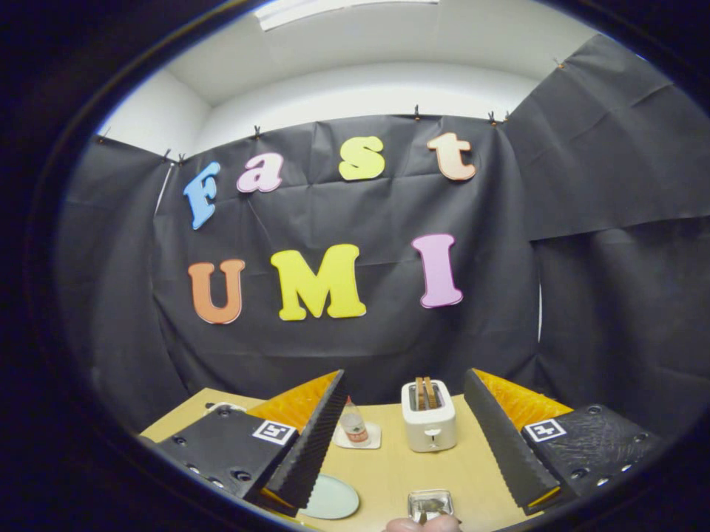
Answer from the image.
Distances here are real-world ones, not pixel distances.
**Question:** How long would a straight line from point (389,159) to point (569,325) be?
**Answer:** Somewhere around 1.045 m.

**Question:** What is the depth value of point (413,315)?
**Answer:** Close to 0.825 m.

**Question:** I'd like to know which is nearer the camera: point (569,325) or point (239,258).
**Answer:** Point (569,325) is nearer the lens.

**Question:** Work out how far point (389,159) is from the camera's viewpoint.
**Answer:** It's roughly 0.920 m from the lens.

